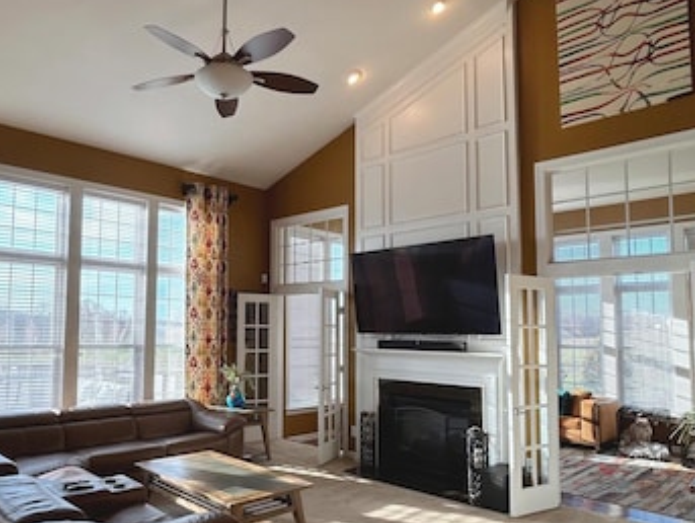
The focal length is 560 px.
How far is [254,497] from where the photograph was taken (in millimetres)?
3322

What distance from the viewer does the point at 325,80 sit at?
580cm

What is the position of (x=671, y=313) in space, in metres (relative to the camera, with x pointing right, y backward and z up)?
(4.01, -8.12, -0.71)

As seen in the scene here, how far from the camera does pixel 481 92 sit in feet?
18.8

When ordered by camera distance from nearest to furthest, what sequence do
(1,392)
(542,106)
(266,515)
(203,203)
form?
(266,515), (1,392), (542,106), (203,203)

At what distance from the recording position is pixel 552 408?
5.09 m

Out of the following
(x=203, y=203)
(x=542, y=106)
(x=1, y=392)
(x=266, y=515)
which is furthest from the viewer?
(x=203, y=203)

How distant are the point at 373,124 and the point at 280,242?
1.91 meters

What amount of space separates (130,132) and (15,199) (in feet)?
4.39

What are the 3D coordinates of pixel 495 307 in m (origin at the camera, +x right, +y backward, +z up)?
(1.22, -5.25, -0.42)

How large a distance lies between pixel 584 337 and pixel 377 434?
422 centimetres

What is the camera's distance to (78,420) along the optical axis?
466 centimetres

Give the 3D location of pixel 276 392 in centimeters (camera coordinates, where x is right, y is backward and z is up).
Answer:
(-94, -693, -165)

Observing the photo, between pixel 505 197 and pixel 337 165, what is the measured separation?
7.04 ft

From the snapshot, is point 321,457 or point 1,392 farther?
point 321,457

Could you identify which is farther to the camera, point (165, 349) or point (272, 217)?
point (272, 217)

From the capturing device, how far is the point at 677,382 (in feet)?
25.9

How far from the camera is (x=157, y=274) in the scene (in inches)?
241

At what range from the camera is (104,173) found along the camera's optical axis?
18.7 ft

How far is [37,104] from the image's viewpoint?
15.8ft

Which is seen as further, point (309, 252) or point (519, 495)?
point (309, 252)

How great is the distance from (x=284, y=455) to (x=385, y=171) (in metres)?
3.35

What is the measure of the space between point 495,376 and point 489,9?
338 centimetres
